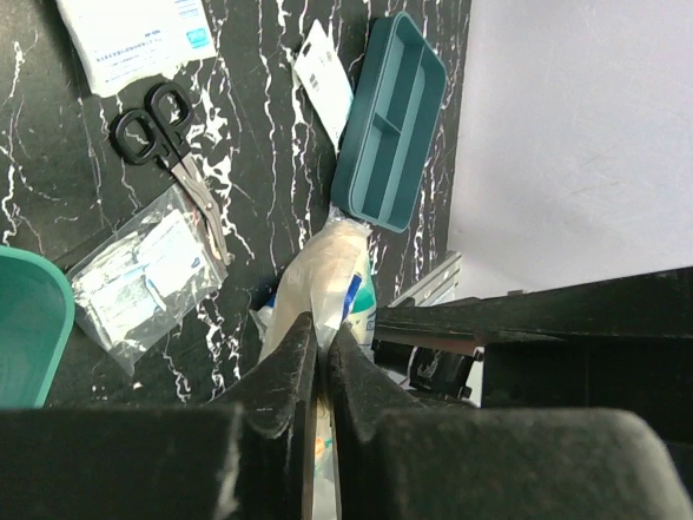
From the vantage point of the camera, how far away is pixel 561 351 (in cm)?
17.5

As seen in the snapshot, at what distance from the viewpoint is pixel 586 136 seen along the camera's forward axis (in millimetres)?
691

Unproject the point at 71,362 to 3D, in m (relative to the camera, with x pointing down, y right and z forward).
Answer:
(0.066, -0.176, 0.286)

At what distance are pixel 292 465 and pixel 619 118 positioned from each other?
760 mm

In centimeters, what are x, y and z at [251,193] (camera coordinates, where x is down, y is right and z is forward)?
(-5.6, -8.0, 38.7)

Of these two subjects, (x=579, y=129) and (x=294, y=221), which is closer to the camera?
(x=294, y=221)

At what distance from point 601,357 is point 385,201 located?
435 mm

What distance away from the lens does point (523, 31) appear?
68.8 centimetres

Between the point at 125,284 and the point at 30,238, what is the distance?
6.0 cm

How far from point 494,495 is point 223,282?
37.1 cm

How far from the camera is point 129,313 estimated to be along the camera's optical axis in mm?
293

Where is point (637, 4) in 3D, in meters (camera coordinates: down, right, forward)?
(-0.333, 0.378, 0.612)

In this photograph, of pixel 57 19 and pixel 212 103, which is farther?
pixel 212 103

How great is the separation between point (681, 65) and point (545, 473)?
764 millimetres

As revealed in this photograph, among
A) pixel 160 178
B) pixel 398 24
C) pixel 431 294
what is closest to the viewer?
pixel 160 178

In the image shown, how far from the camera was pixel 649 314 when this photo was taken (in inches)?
5.68

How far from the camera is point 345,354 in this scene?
0.103m

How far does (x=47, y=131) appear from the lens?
0.245m

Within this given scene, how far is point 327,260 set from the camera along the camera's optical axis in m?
0.146

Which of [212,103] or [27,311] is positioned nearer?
[27,311]

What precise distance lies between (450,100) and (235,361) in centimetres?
49.6

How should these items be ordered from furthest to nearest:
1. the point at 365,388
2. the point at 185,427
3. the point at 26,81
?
the point at 26,81
the point at 365,388
the point at 185,427

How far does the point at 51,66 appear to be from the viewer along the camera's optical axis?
239 mm
